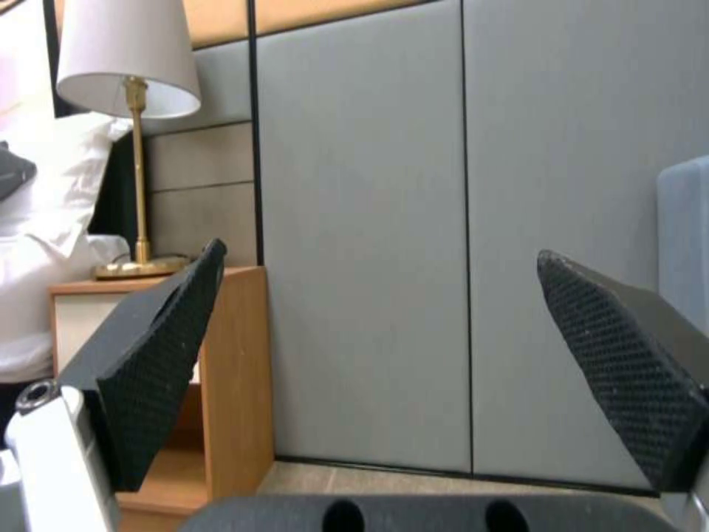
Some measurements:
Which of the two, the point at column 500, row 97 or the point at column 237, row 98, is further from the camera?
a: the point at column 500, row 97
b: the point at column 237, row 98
b
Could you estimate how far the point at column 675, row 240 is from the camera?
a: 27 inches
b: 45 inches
a
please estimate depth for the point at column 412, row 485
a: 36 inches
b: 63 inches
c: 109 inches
a
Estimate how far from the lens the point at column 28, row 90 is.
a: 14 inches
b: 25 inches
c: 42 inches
c
